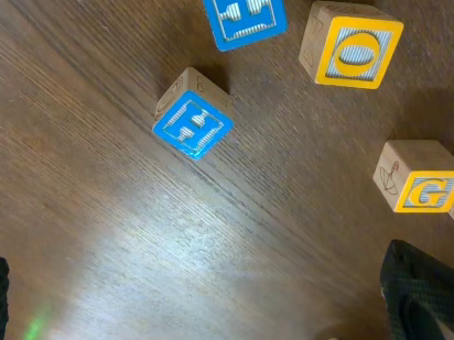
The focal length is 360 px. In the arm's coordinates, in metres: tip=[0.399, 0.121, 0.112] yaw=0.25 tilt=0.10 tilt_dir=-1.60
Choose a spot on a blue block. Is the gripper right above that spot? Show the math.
Blue block: at (194, 124)
Spot straight below the gripper: (188, 113)
Error right in the image ≈ 0.004 m
Error up in the image ≈ -0.006 m
Image right, in the arm's axes = (cos(yaw), sin(yaw)) = (cos(0.25), sin(0.25)) = (0.969, 0.247)
Image up, in the arm's axes = (-sin(yaw), cos(yaw)) = (-0.247, 0.969)
Move = error right × image right + error up × image up = 0.004 × (0.969, 0.247) + (-0.006) × (-0.247, 0.969) = (0.005, -0.005) m
Goal = tip + move = (0.399, 0.121) + (0.005, -0.005) = (0.404, 0.116) m
Length of the move = √(0.005² + (-0.005)²) = 0.007 m
Lined up (within 0.02 m)? 0.007 < 0.02, so yes
